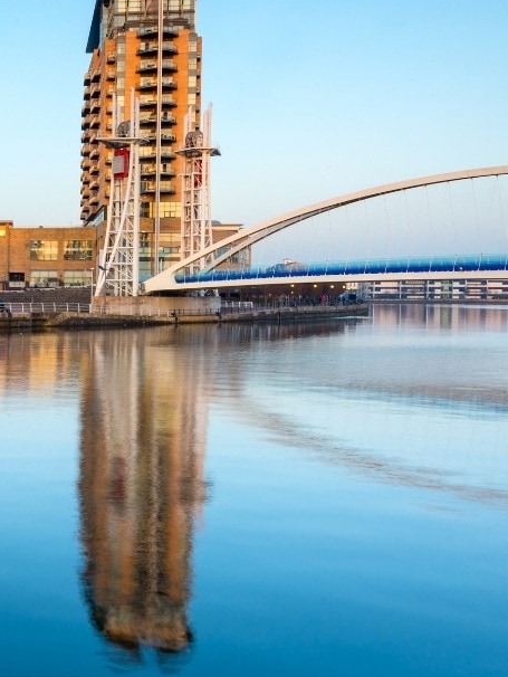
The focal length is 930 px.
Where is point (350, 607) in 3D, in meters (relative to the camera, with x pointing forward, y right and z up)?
(9.71, 1.00, -2.80)

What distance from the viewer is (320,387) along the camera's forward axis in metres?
34.5

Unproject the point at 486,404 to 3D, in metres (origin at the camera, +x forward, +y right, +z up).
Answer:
(29.43, 7.41, -2.12)

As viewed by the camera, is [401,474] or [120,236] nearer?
[401,474]

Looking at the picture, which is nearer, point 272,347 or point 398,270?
point 272,347

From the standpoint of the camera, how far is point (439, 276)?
6478 centimetres

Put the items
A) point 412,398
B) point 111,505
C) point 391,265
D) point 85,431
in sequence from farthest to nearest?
point 391,265
point 412,398
point 85,431
point 111,505

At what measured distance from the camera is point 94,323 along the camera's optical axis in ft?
229

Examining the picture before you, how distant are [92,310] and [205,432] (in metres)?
55.8

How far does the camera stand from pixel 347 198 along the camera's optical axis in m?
75.4

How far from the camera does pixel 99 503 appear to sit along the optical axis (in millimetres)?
14026

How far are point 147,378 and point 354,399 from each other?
8.23 m

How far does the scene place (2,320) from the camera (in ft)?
205

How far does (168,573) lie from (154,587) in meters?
0.54

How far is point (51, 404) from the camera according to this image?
1040 inches

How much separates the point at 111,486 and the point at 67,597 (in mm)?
5405

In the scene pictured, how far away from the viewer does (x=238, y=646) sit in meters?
8.65

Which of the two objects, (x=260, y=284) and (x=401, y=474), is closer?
(x=401, y=474)

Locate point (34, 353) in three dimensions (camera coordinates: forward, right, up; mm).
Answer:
(45337, -10662, -726)

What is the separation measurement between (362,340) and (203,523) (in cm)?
6178

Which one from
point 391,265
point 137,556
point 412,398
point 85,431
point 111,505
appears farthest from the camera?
point 391,265

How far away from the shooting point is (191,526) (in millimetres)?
12861

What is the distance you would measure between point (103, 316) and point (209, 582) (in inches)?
2439
